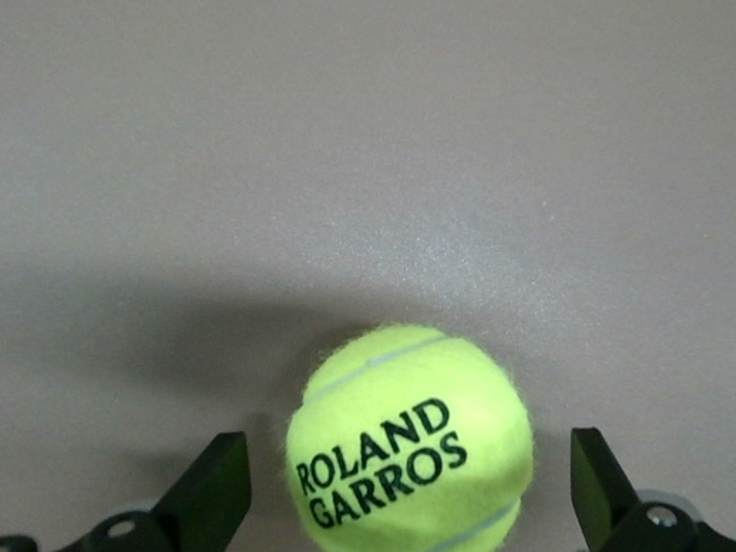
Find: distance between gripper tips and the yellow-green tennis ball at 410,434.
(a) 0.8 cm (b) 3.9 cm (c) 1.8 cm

b

